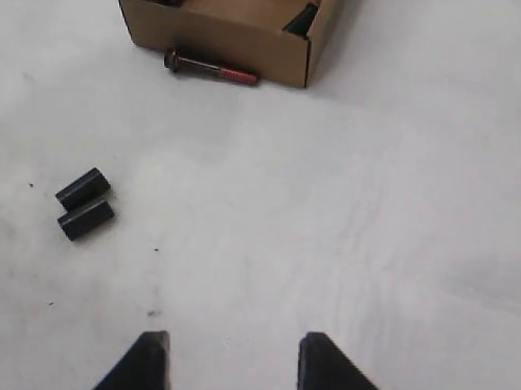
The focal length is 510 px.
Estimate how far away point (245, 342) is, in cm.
31.4
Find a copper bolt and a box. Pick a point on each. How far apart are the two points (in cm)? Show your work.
Copper bolt: pixel (178, 62), depth ≈ 39.8 cm
Box: pixel (233, 31), depth ≈ 36.6 cm
Offset across the image ≈ 4.5 cm
Depth offset = 39.8 - 36.6 = 3.2 cm
Total distance = sqrt(offset across the image^2 + depth offset^2) = sqrt(4.5^2 + 3.2^2) = 5.5 cm
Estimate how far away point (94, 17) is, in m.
0.441
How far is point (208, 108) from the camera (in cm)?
39.3
